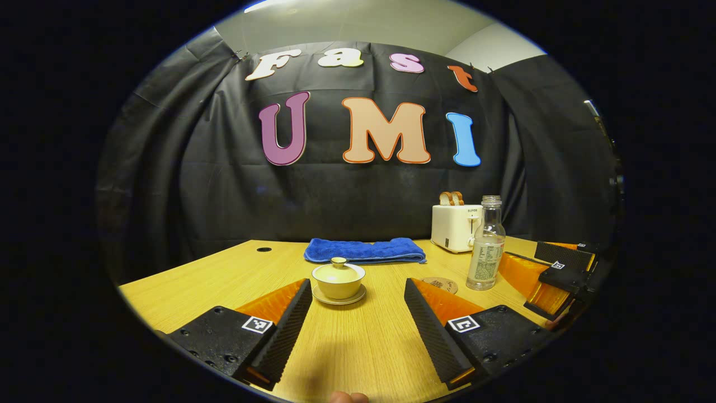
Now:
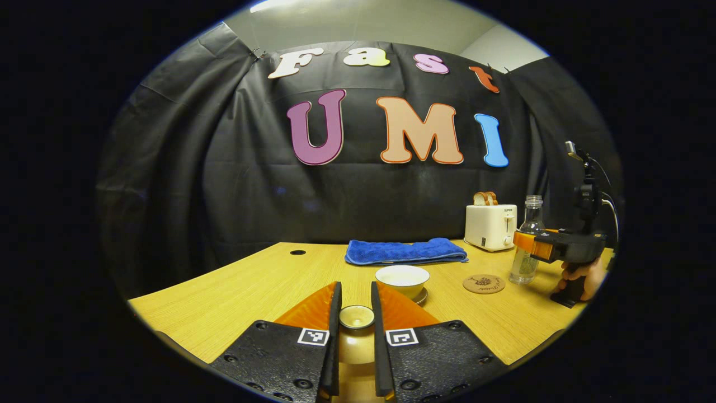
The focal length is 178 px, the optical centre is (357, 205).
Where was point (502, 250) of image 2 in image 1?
[466, 252]
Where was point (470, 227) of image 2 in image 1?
[435, 227]
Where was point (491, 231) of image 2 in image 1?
[454, 232]
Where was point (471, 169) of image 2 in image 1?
[439, 169]
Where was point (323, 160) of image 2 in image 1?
[288, 160]
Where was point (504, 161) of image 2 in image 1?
[476, 160]
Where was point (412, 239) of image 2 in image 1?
[375, 239]
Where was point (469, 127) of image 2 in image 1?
[439, 127]
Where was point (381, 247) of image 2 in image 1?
[341, 245]
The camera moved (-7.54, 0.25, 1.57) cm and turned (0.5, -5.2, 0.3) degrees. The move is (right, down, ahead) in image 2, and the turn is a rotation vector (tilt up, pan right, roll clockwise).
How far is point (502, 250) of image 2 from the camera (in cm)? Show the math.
Same point in image 1: (466, 252)
Lens distortion: too large to triangulate
Depth by eye ≈ 42.1 cm
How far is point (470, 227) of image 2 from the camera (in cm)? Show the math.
Same point in image 1: (435, 227)
Lens distortion: too large to triangulate
Depth by eye ≈ 56.4 cm
